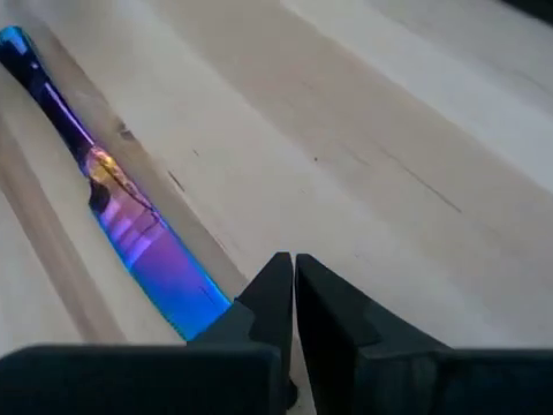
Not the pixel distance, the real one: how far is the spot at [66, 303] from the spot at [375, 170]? 12.0cm
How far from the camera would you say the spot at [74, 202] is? 15.1cm
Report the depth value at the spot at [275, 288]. 8.0cm
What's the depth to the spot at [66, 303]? 13.4cm
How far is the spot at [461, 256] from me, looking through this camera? 11.3cm
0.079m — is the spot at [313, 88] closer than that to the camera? no
